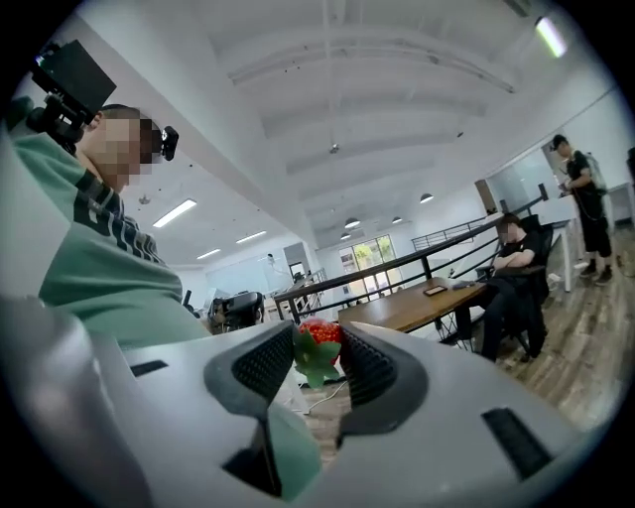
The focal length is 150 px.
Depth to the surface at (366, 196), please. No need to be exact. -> 6.1 m.
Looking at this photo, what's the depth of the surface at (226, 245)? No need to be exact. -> 6.3 m.
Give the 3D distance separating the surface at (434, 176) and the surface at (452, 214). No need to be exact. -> 1.9 m.
